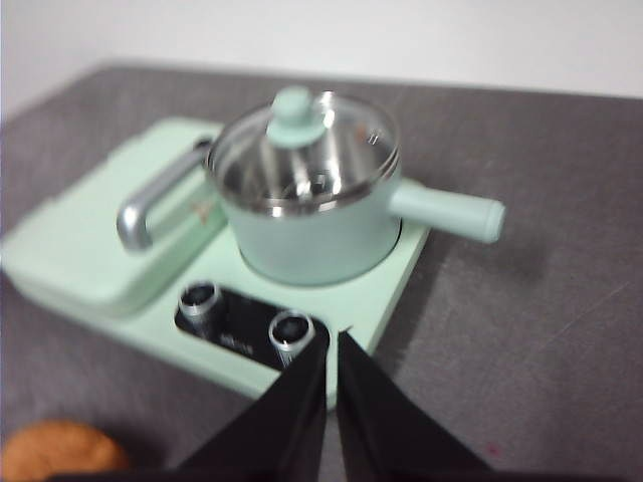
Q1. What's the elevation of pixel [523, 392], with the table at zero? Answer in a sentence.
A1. Measured up from the table, pixel [523, 392] is at 0.000 m.

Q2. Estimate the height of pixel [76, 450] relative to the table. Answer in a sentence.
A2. Measured up from the table, pixel [76, 450] is at 0.044 m.

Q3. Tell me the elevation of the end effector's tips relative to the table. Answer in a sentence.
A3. To bring its tips level with the table, the hand must descend 0.235 m.

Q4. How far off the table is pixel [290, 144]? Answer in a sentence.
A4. Measured up from the table, pixel [290, 144] is at 0.157 m.

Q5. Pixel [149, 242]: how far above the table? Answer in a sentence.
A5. Pixel [149, 242] is 0.095 m above the table.

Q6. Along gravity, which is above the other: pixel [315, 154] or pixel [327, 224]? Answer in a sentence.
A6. The one that's higher is pixel [315, 154].

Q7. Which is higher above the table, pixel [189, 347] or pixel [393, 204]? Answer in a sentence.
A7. The one that's higher is pixel [393, 204].

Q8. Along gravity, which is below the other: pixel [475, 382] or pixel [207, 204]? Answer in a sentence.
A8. The one that's lower is pixel [475, 382].

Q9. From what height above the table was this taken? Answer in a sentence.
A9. The camera is 0.341 m above the table.

